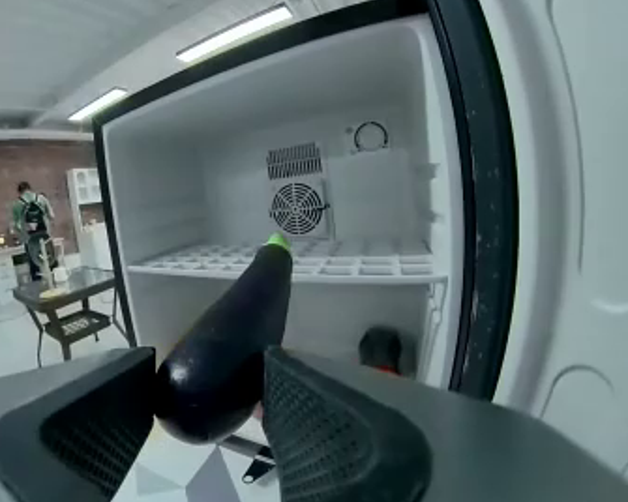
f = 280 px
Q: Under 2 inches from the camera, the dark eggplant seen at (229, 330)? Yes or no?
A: no
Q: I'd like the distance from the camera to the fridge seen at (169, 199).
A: 15.5 inches
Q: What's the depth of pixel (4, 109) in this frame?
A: 75.3 inches
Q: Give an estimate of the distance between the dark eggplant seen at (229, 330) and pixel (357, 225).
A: 13.6 inches
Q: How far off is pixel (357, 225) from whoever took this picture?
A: 17.2 inches
